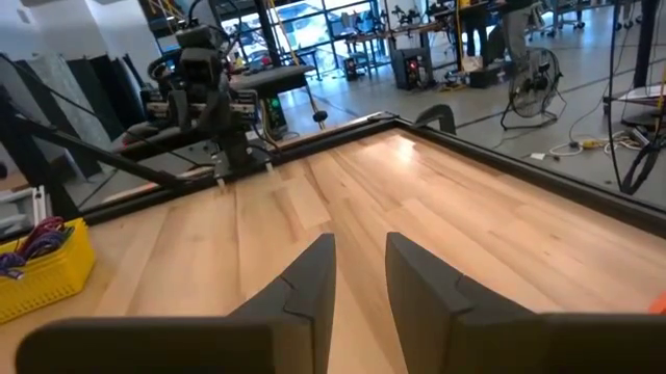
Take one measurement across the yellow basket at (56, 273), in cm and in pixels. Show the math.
Actual size ≈ 6.4 cm
Edges: (32, 260), (63, 297)
Apparent size = √((63 - 32)² + (297 - 260)²) = 48 px
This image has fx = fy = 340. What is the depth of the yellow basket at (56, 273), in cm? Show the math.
Depth = focal length · actual size / apparent size = 340 · 6.4 / 48 = 45.3 cm
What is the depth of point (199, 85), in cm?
54.4
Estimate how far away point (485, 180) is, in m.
0.476
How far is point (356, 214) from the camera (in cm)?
47.5
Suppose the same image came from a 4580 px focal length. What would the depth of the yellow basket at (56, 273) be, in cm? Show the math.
Depth = focal length · actual size / apparent size = 4580 · 6.4 / 48 = 610.7 cm
